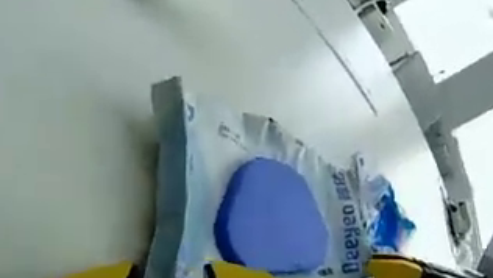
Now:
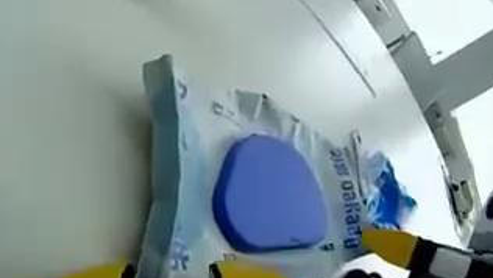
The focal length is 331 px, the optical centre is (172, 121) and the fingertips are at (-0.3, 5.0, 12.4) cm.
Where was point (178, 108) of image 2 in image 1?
[187, 131]
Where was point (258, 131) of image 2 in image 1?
[263, 155]
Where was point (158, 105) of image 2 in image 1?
[166, 127]
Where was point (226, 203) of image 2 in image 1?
[229, 228]
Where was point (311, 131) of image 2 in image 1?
[315, 156]
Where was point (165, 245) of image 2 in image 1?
[168, 270]
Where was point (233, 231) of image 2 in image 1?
[234, 257]
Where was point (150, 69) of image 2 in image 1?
[159, 90]
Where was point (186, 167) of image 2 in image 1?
[192, 191]
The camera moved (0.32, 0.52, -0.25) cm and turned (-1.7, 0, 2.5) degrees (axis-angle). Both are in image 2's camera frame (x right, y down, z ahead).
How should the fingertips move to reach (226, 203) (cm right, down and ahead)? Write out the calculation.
Same point in image 1: (229, 228)
Lens distortion: too large to triangulate
Estimated depth ~ 15.6 cm
Right of the camera ~ 2.7 cm
Down from the camera ~ 4.0 cm
From the fingertips = (right, down, depth) - fingertips = (2.7, 4.0, 15.6) - (-0.3, 5.0, 12.4) = (3.0, -1.0, 3.2) cm
If I closed now, would that point be between the fingertips? no
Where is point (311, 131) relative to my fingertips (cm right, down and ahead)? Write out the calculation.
Same point in image 1: (315, 156)
Lens distortion: too large to triangulate
Estimated depth ~ 24.9 cm
Right of the camera ~ 11.2 cm
Down from the camera ~ 0.9 cm
From the fingertips = (right, down, depth) - fingertips = (11.2, 0.9, 24.9) - (-0.3, 5.0, 12.4) = (11.5, -4.1, 12.5) cm
If I closed now, would that point be between the fingertips? no
